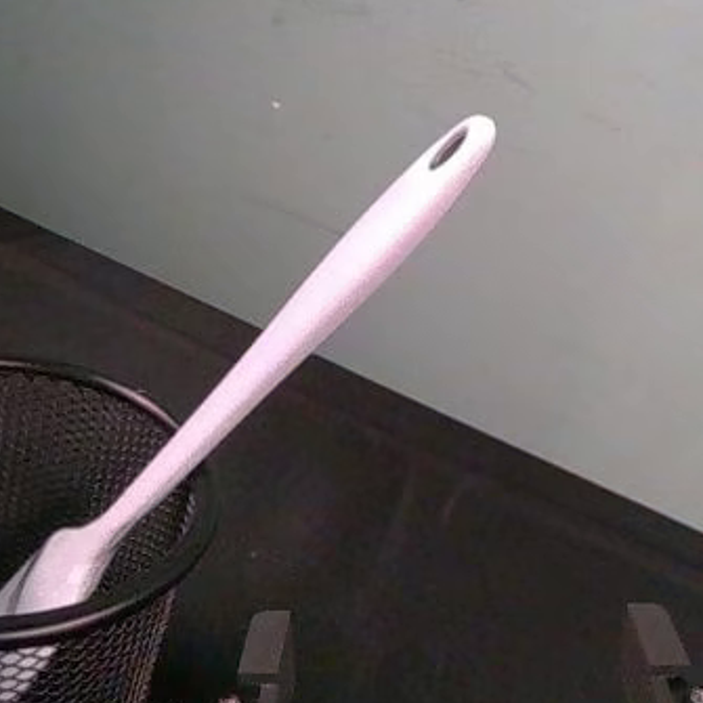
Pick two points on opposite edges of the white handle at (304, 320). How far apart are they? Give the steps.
Actual size ≈ 12.9 cm
Edges: (101, 537), (491, 122)
Size in the image = √((491 - 101)² + (537 - 122)²) = 569 px
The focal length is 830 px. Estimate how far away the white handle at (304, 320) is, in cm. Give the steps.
Depth = focal length · actual size / size in the image = 830 · 12.9 / 569 = 18.8 cm
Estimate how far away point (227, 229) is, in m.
0.795
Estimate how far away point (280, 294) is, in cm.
80.4
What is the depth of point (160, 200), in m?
0.806
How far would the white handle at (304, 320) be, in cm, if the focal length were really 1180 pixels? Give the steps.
Depth = focal length · actual size / size in the image = 1180 · 12.9 / 569 = 26.8 cm
